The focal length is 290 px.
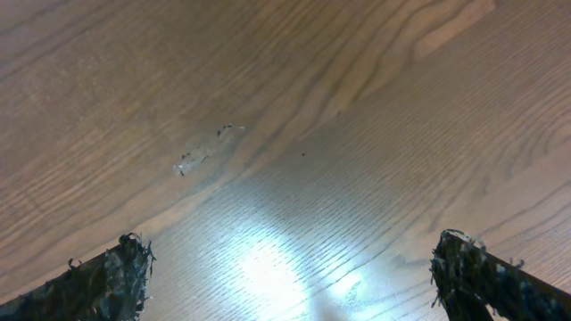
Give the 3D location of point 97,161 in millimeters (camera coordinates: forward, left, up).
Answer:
(278, 179, -3)

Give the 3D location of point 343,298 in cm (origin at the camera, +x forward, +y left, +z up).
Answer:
(34.3, -7.2, -16.6)

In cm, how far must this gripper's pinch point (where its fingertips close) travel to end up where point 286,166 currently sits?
21.0

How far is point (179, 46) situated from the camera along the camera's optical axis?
26.8 centimetres

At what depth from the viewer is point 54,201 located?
28.0cm

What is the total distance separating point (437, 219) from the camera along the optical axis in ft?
1.113

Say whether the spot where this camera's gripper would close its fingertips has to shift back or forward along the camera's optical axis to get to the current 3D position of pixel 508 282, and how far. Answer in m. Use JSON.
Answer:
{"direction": "back", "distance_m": 0.030}

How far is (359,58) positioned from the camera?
292 millimetres

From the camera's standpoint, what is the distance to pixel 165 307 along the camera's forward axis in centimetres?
31.6

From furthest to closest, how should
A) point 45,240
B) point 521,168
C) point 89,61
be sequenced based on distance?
point 521,168, point 45,240, point 89,61

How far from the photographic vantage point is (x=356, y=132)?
0.306 meters

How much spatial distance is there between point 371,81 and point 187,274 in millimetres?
282

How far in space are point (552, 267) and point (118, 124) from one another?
0.548 meters

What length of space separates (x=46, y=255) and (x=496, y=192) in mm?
499

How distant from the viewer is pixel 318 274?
33.3cm

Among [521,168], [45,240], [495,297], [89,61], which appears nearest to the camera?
[495,297]

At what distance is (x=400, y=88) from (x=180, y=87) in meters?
0.222

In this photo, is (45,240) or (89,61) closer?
(89,61)

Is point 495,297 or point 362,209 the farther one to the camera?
point 362,209

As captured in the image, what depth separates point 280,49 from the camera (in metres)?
0.280

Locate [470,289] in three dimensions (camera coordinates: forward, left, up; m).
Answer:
(0.079, -0.052, -0.036)

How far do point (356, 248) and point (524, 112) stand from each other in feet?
0.808

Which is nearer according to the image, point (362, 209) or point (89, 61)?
point (89, 61)

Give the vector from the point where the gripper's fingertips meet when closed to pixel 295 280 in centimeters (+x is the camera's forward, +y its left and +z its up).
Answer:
(23.6, -1.5, -10.4)

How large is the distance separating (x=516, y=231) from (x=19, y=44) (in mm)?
565

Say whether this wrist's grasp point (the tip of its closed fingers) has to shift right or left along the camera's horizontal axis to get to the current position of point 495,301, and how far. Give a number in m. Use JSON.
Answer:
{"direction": "right", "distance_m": 0.052}

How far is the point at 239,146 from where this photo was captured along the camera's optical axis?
0.293m
